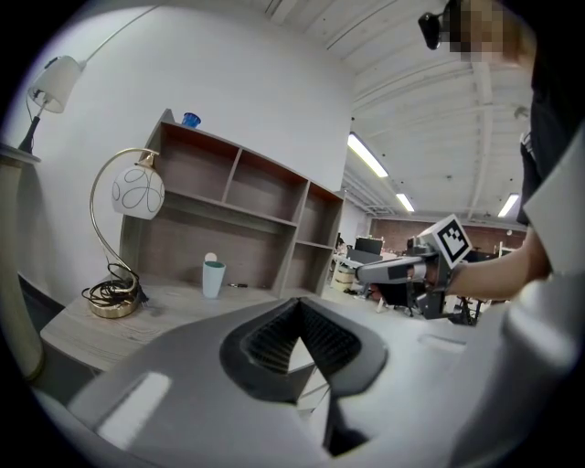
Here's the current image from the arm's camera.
farthest of the cup at pixel (212, 278) and the point at (329, 284) ... point at (329, 284)
the point at (197, 183) distance from viewpoint (centimeters) ... 46.4
true distance the point at (369, 163) to the cup at pixel (212, 278) (centimeters) ... 248.0
d(the point at (257, 242), the point at (329, 284)) (centimeters) ... 259.5
the point at (259, 126) camera distance (centimeters) ... 55.6
